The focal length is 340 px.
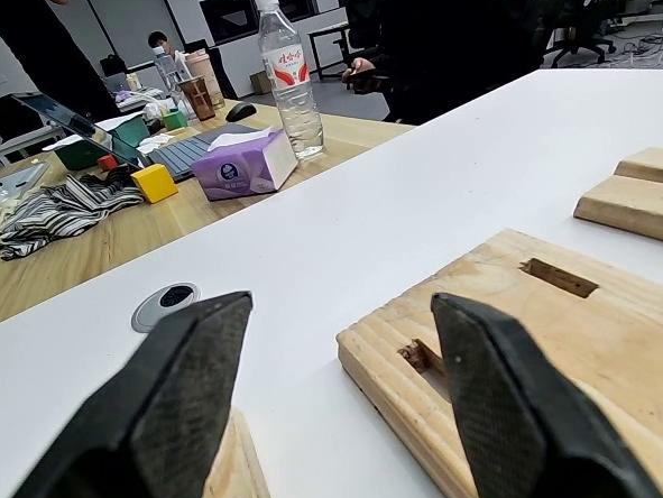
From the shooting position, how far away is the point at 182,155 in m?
0.713

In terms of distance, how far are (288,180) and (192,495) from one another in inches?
18.16

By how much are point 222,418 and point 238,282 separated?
219mm

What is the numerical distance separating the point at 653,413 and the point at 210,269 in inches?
12.08

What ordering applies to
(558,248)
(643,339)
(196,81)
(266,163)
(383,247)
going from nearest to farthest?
(643,339) → (558,248) → (383,247) → (266,163) → (196,81)

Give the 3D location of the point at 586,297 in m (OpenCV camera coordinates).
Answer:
(0.134, 0.026, 0.178)

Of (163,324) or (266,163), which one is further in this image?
(266,163)

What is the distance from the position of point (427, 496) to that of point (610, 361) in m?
0.094

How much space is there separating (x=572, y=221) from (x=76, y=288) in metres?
0.448

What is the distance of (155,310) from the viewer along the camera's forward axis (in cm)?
28.4

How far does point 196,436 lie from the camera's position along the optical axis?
6.5 centimetres

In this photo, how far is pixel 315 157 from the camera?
559 mm

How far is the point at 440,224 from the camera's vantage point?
0.294 metres

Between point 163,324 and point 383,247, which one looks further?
point 383,247

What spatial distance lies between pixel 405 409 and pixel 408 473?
0.095ft

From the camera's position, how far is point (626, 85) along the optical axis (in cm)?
45.0

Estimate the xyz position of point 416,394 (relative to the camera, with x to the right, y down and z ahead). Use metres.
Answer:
(0.037, 0.064, 0.146)

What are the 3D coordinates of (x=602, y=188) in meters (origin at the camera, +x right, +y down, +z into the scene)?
(0.199, -0.044, 0.252)

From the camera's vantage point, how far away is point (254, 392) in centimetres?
19.6

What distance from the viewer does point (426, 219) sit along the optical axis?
306 millimetres

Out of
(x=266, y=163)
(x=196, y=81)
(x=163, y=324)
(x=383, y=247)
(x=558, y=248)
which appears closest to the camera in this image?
(x=163, y=324)

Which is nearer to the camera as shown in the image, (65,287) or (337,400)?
(337,400)

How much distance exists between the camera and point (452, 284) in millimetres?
198
